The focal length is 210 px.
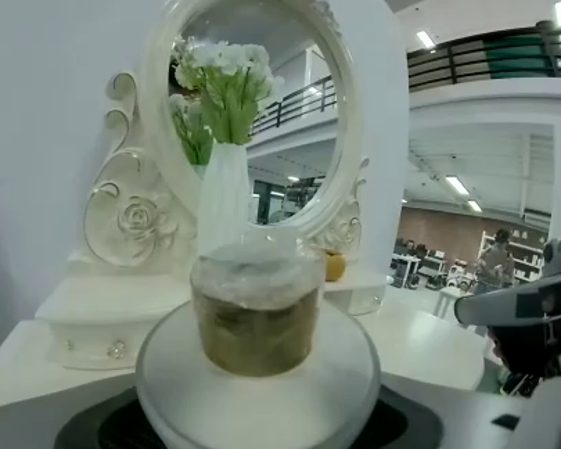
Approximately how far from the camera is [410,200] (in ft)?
16.75

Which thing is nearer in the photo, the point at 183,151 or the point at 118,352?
the point at 118,352

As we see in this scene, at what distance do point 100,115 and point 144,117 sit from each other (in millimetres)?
74

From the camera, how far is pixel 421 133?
252.2cm

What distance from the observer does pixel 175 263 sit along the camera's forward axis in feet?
1.07

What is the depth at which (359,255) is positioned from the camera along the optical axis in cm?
64.0

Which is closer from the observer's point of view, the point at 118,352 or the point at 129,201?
the point at 118,352

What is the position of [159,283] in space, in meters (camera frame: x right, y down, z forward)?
(-0.183, 0.085, 0.275)

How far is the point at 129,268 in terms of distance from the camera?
0.906ft

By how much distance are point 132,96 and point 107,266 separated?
267 millimetres

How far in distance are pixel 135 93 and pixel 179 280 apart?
30.4 cm

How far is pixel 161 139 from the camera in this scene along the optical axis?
11.34 inches

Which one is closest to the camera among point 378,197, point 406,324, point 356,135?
point 406,324

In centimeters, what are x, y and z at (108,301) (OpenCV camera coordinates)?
(-20.9, 8.7, 19.3)

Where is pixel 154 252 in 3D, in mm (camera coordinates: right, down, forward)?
(-206, 41, 304)

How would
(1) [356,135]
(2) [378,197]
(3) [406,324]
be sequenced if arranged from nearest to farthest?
(3) [406,324] → (1) [356,135] → (2) [378,197]

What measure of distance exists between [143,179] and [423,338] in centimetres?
65.0

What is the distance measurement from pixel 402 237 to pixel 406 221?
0.48m

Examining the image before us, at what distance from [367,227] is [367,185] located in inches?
5.31

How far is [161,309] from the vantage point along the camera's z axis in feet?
0.68

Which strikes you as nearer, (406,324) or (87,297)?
(87,297)

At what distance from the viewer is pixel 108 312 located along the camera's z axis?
0.17m

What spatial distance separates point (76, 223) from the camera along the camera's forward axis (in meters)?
0.23
